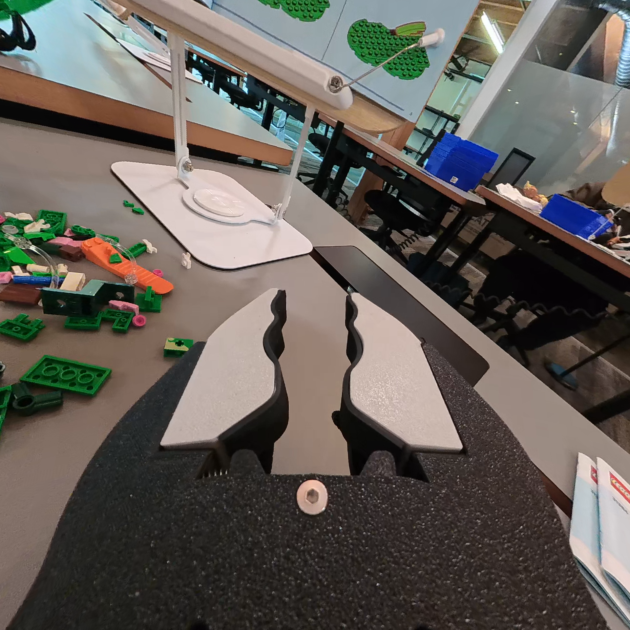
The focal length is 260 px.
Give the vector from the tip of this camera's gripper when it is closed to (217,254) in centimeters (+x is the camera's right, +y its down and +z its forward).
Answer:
(-9.9, -5.1, 12.4)

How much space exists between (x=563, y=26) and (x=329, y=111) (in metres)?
4.09

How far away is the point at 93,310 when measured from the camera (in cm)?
16.3

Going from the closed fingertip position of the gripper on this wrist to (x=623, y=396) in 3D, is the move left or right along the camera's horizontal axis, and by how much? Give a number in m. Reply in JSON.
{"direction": "right", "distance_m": 1.501}

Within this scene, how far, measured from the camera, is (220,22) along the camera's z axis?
0.682 ft

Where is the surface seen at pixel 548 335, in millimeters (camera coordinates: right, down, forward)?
(1308, 115, 1483)

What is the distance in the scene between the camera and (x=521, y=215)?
1.14m

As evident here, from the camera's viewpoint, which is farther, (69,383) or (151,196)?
(151,196)

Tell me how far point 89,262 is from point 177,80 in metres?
0.22

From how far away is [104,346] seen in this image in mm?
161

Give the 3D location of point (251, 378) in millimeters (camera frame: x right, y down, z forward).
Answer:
(-19, 19, 79)

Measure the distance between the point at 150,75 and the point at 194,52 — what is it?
3.05m

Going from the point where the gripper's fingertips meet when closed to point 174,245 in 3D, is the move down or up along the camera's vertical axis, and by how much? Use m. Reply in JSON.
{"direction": "up", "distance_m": 0.057}

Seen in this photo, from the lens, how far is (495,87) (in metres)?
2.79

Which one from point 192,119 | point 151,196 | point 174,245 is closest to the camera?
point 174,245

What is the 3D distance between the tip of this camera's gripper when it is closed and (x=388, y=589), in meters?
0.12

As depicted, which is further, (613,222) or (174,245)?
(613,222)

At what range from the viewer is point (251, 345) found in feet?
0.30

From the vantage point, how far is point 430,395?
7.4cm

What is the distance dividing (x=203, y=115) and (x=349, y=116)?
379mm

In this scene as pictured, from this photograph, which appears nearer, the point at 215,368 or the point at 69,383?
the point at 215,368

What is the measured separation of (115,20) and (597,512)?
6.206 ft

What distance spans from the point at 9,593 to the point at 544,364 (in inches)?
108.99

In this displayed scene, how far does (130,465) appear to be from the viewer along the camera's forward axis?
2.27 inches

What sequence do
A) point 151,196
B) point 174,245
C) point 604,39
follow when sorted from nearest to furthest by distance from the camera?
1. point 174,245
2. point 151,196
3. point 604,39

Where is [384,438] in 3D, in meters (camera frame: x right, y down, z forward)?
(0.017, 0.030, 0.065)

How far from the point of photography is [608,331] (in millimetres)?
3000
